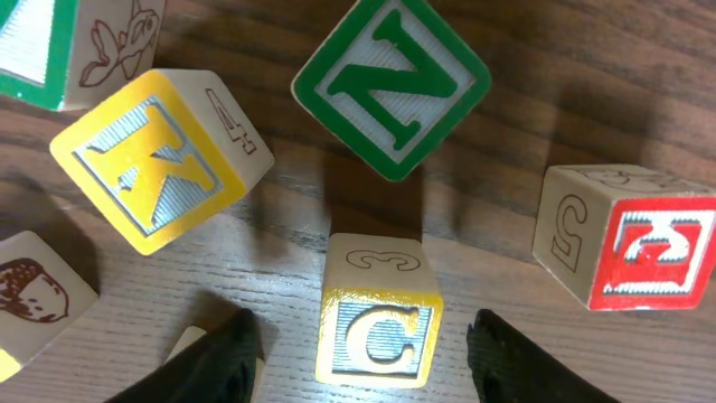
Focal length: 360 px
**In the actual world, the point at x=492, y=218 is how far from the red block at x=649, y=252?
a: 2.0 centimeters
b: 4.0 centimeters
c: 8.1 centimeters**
b

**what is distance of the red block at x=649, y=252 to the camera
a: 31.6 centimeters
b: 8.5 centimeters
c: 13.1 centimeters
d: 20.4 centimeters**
b

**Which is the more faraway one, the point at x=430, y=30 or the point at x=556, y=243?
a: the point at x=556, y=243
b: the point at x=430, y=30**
a

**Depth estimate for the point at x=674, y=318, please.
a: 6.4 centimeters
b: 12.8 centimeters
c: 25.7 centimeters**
b

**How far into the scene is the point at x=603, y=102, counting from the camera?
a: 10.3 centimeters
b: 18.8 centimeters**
a

